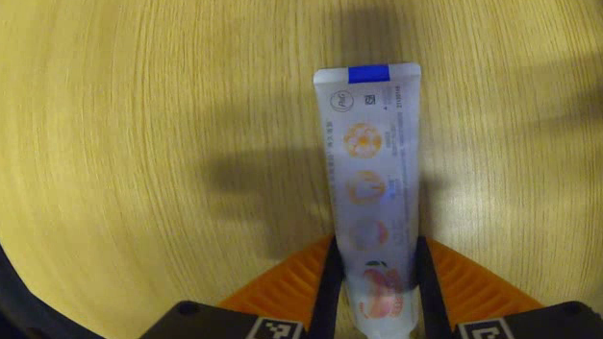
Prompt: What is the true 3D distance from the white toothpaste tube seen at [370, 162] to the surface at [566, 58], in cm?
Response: 13.2 centimeters

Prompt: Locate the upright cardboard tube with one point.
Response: I don't see the upright cardboard tube anywhere in the frame.

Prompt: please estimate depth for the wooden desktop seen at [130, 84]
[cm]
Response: 16.7 centimeters

